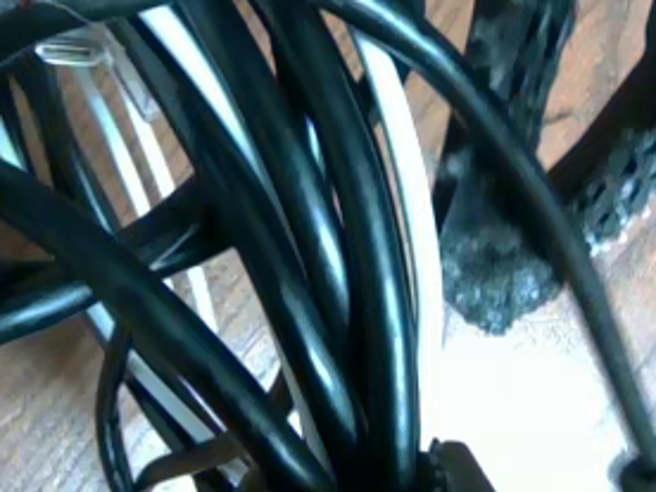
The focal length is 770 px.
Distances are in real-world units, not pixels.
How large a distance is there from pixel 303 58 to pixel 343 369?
0.033 meters

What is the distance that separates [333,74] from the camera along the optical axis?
0.266ft

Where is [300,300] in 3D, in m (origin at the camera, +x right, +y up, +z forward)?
(-0.003, -0.006, 0.080)

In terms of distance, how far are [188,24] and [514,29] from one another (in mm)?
38

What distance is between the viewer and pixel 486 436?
0.754 ft

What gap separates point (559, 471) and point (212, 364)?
19.0 centimetres

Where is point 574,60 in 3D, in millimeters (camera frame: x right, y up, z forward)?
(80, 60, 245)

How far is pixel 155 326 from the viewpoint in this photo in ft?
0.247

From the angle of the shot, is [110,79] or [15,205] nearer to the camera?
[15,205]

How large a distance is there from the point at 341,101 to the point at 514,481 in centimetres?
18.2

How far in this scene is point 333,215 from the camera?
0.269 ft

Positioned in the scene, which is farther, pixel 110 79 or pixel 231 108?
pixel 110 79

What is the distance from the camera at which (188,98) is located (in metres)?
0.079

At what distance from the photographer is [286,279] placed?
8.0 centimetres

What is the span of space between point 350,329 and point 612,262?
0.609 ft

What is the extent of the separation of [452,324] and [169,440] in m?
0.087

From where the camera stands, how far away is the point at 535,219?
9.3cm

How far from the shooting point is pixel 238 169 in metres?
0.081

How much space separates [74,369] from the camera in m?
0.197

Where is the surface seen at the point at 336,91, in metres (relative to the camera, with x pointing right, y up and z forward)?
(0.001, 0.016, 0.081)

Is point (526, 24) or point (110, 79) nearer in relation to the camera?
point (526, 24)
